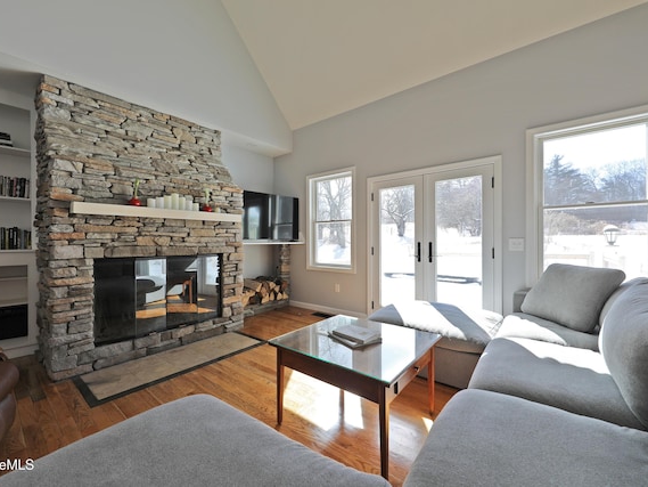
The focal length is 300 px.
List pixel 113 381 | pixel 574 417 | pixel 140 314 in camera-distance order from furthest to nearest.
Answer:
pixel 140 314 > pixel 113 381 > pixel 574 417

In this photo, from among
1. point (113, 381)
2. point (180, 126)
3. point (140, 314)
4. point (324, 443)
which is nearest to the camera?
point (324, 443)

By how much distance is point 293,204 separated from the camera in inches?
183

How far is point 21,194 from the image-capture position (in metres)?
2.81

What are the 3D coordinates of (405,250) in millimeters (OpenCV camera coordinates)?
(1007, 83, 3739)

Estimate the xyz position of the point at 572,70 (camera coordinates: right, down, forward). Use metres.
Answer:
(2.20, -1.54, 2.74)

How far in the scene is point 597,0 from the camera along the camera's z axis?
8.30ft

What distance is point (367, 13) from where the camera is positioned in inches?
122

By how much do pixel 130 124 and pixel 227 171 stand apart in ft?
3.71

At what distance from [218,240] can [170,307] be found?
90 cm

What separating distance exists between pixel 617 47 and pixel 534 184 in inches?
46.7

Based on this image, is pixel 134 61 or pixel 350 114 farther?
pixel 350 114

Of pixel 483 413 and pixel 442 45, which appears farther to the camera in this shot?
pixel 442 45

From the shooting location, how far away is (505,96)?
3.06 meters

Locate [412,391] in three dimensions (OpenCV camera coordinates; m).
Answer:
(0.65, 1.09, 2.23)

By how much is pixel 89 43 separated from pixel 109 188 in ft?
4.14

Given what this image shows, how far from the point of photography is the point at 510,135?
3.04 m

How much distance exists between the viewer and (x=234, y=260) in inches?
143

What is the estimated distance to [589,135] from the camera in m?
2.76

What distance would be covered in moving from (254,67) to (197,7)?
945mm

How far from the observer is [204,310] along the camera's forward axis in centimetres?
336

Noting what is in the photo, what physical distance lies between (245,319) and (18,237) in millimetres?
2541

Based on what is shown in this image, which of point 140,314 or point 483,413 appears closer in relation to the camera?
point 483,413
